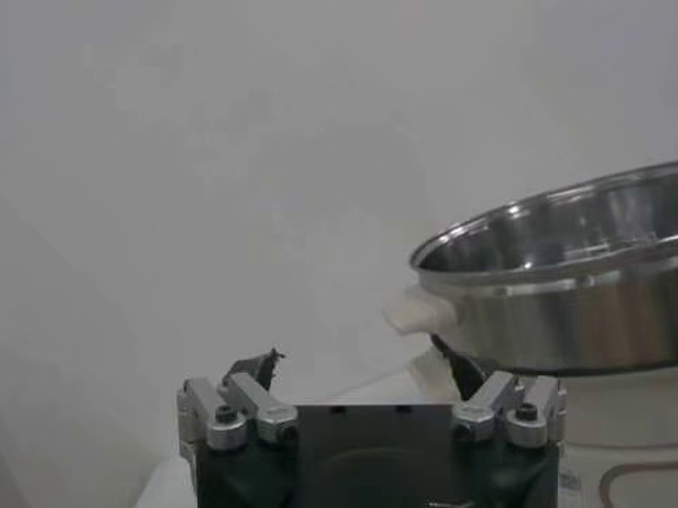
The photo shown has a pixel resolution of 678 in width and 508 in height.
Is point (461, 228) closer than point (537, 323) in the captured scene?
No

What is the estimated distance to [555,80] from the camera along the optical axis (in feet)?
2.13

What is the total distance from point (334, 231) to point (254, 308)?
0.15 m

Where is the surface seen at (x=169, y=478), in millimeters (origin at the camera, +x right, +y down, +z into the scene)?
(-220, 291, 584)

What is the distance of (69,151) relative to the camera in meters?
0.57

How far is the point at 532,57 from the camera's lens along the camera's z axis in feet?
2.10

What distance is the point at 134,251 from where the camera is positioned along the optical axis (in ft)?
1.97

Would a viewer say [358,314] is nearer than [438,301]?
No

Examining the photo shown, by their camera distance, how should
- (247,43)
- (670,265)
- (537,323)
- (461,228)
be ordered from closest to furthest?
(670,265)
(537,323)
(461,228)
(247,43)

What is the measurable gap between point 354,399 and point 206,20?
537mm

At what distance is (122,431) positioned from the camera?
636 millimetres

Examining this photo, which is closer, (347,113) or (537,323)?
(537,323)

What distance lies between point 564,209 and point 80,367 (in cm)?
63.8

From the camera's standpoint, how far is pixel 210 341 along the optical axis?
2.077 feet

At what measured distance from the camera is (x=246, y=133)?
23.52 inches

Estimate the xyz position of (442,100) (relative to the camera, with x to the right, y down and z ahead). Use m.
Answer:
(0.144, -0.213, 0.630)

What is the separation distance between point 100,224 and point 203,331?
0.643 feet

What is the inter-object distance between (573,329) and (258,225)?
438mm

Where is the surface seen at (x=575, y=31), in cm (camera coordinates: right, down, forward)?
(33.6, -31.7, 64.3)

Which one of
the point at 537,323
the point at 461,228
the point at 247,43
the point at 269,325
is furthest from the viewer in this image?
the point at 269,325

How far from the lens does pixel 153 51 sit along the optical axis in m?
0.57

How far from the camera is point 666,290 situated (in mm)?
243

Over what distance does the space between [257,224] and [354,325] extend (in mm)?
200
